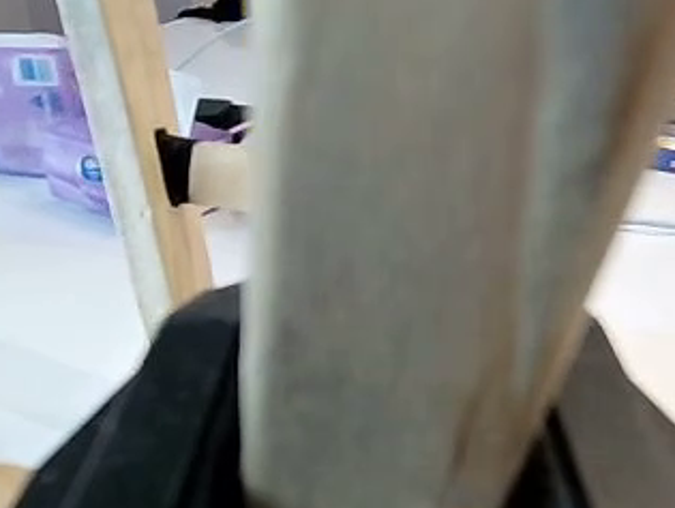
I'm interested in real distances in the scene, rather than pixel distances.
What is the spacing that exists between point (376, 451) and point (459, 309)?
1.5 centimetres

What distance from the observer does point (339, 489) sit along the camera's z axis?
6.0 cm

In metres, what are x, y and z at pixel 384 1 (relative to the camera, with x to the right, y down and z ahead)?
(0.003, -0.018, 0.047)

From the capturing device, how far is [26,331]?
324mm

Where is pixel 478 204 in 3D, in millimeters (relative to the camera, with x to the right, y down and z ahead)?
(12, -4, 53)

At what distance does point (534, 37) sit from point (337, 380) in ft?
0.10

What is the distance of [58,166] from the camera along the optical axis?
45.5cm

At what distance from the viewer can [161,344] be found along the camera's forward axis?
69 mm

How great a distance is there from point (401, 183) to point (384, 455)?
0.081 feet

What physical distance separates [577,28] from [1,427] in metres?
0.28

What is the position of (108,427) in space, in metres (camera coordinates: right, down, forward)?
(-0.021, 0.016, 0.060)

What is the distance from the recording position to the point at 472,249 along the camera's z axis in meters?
0.06

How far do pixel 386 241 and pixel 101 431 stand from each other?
0.03 metres

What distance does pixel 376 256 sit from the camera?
0.06m

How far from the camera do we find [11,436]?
263 mm

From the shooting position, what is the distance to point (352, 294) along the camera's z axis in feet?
0.19

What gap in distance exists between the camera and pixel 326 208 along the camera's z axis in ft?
0.18
